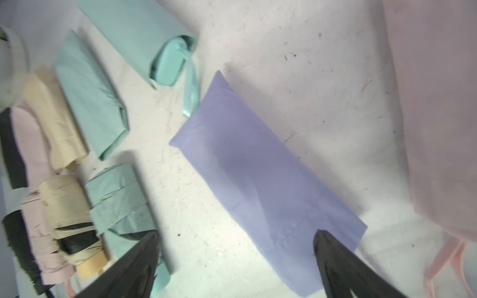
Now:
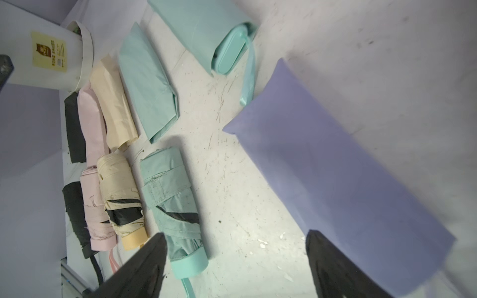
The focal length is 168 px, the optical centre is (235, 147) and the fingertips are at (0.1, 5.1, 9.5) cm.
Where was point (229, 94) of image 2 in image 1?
[177, 106]
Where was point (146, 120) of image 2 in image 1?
[93, 136]
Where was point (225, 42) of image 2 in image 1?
[162, 55]
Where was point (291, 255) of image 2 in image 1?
[245, 258]
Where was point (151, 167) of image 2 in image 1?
[99, 189]
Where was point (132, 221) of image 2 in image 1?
[86, 247]
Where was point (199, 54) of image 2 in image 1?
[137, 67]
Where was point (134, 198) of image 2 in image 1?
[88, 221]
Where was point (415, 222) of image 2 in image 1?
[336, 216]
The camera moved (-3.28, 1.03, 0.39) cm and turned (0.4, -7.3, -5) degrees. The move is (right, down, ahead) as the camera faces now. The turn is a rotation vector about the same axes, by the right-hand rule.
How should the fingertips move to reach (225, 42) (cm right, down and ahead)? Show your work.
In image 1: (162, 55)
Lens distortion: small
Without the rotation = (162, 55) rotated by (-0.4, 7.3, 5) degrees = (194, 56)
Disparity in x = 194 - 225 = -31 px
Pixels from centre = 194 - 235 = -41 px
Depth = (focal length · move right - pixels from centre · move ahead) / disparity = (168 · (-3.28) - (-41) · 0.39) / (-31) = (-551.04 - (-15.99)) / (-31) = -535.05 / (-31) = 17.3 cm
Right of the camera ≈ -1.0 cm
Down from the camera ≈ -10.1 cm
Offset = (right, down, depth) - fingertips = (-1.0, -10.1, 17.3) - (0.1, 5.1, 9.5) = (-1.1, -15.2, 7.8) cm
If I closed now, would that point be between the fingertips? no
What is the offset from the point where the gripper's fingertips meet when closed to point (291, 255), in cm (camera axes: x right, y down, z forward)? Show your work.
In image 1: (245, 258)
Lens distortion: small
Without the rotation = (245, 258) rotated by (-0.4, 7.3, 5) degrees = (257, 262)
Disparity in x = 257 - 291 = -34 px
Pixels from centre = 257 - 235 = 22 px
Depth = (focal length · move right - pixels from centre · move ahead) / disparity = (168 · (-3.28) - 22 · 0.39) / (-34) = (-551.04 - 8.58) / (-34) = -559.62 / (-34) = 16.5 cm
Right of the camera ≈ 5.5 cm
Down from the camera ≈ 9.9 cm
Offset = (right, down, depth) - fingertips = (5.5, 9.9, 16.5) - (0.1, 5.1, 9.5) = (5.4, 4.8, 7.0) cm
If I closed now, would that point be between the fingertips? no
